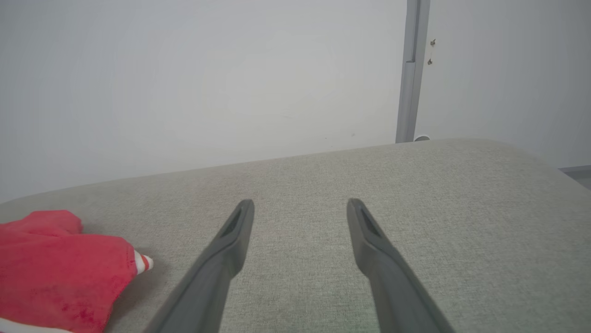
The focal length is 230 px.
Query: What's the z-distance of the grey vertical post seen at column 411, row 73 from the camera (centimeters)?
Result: 52.8 centimeters
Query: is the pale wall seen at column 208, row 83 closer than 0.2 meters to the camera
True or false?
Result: false
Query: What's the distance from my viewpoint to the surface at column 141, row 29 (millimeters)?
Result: 425 millimeters
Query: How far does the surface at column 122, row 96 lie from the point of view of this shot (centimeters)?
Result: 48.8 centimeters
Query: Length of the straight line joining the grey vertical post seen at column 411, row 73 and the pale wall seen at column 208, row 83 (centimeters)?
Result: 46.0 centimeters
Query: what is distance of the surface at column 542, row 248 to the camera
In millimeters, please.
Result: 182 millimeters
